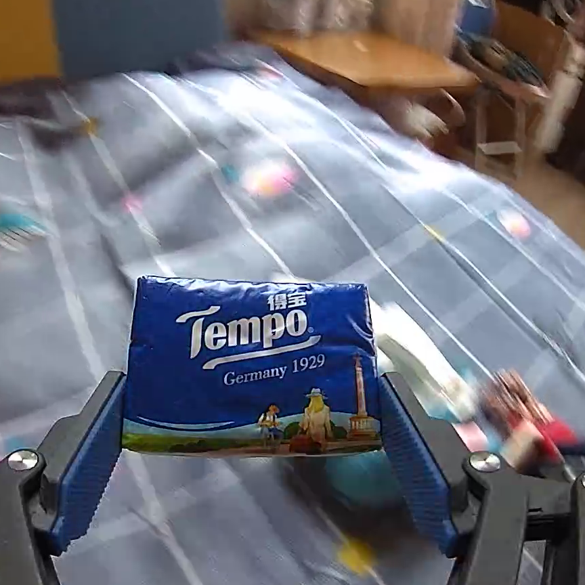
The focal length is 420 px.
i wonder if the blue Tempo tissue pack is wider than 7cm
no
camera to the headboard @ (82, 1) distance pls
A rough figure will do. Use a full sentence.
Measured from the camera, the headboard @ (82, 1) is 64cm away.
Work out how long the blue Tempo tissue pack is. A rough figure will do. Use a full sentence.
The estimate for the length of the blue Tempo tissue pack is 7cm.
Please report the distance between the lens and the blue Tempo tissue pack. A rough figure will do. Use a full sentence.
In camera coordinates, the blue Tempo tissue pack has a depth of 10cm.
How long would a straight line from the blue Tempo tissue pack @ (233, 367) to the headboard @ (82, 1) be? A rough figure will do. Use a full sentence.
The distance of the blue Tempo tissue pack @ (233, 367) from the headboard @ (82, 1) is about 83cm.
